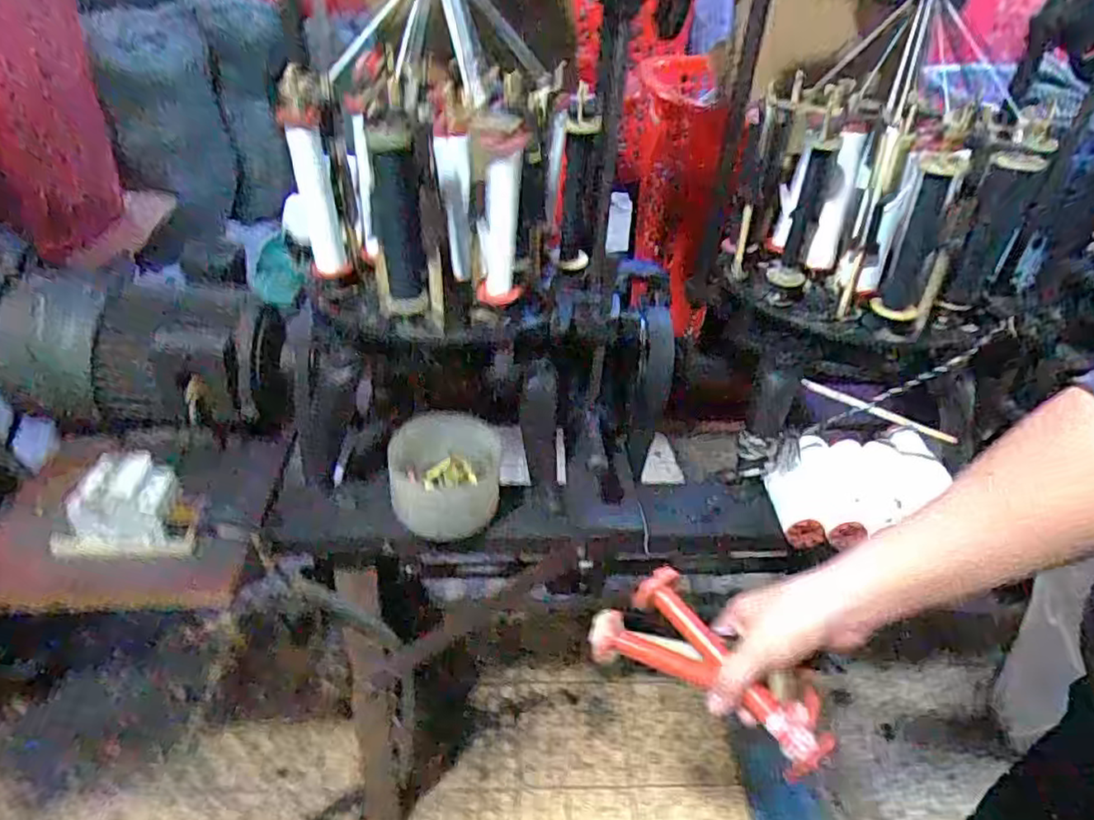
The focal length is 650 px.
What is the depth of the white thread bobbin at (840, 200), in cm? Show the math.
Endpoints: (859, 130), (818, 272)
Real size ≈ 15.6 cm
Size in the image = √((859 − 818)² + (272 − 130)²) = 148 px
Depth = focal length × real size / size in the image = 650 × 15.6 / 148 = 68.5 cm
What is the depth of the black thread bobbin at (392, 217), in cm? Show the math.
Endpoints: (390, 118), (405, 315)
Real size ≈ 18.0 cm
Size in the image = √((405 − 390)² + (315 − 118)²) = 198 px
Depth = focal length × real size / size in the image = 650 × 18.0 / 198 = 59.1 cm
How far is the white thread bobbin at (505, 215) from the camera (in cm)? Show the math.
Endpoints: (503, 132), (501, 306)
Real size ≈ 16.3 cm
Size in the image = √((503 − 501)² + (306 − 132)²) = 174 px
Depth = focal length × real size / size in the image = 650 × 16.3 / 174 = 60.9 cm
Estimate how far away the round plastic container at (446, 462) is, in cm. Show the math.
Endpoints: (444, 410), (444, 543)
Real size ≈ 14.4 cm
Size in the image = 543 − 410 = 133 px
Depth = focal length × real size / size in the image = 650 × 14.4 / 133 = 70.4 cm
